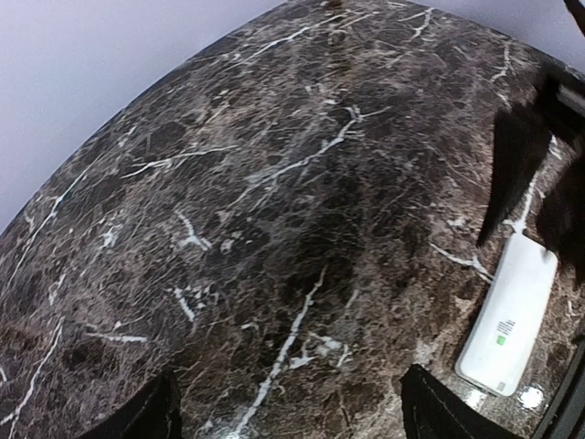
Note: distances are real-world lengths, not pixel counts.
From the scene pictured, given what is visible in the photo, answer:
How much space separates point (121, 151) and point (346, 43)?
1.300ft

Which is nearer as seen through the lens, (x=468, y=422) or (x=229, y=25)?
(x=468, y=422)

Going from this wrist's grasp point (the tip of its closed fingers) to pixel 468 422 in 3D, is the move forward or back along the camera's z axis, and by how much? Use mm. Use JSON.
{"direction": "back", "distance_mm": 38}

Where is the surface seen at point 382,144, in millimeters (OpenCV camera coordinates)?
(108, -83, 328)

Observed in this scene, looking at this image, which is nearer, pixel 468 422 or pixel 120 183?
pixel 468 422

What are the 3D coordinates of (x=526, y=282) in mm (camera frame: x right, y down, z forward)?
(205, 52, 207)

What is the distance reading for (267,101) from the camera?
1.325 feet

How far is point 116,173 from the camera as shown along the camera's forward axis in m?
0.398

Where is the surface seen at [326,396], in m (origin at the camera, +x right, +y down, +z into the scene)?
(0.033, 0.136, 0.216)

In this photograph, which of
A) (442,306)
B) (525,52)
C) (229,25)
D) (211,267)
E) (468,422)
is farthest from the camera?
(229,25)

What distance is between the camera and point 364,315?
24.4cm

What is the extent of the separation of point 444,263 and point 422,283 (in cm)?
2.8

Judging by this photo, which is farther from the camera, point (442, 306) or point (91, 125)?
point (91, 125)

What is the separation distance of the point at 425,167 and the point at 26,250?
22.04 inches

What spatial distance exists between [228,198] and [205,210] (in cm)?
2.8

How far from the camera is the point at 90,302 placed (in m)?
0.300

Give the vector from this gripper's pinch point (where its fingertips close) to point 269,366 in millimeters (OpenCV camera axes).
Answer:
(-15, 65, 145)

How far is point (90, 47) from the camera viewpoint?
40.7cm

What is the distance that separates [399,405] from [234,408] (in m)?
0.132

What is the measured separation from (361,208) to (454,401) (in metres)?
0.239

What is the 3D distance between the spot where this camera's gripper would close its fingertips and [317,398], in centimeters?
15.2

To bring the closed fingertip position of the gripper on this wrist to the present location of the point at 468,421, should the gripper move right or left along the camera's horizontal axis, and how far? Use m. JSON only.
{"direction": "right", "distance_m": 0.041}

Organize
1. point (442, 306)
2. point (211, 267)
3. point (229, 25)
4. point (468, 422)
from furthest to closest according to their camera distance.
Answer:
point (229, 25), point (211, 267), point (442, 306), point (468, 422)

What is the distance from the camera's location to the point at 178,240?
0.317 meters

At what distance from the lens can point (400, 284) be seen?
0.249 m

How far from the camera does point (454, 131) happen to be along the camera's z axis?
32.0 centimetres

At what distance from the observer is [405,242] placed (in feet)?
0.878
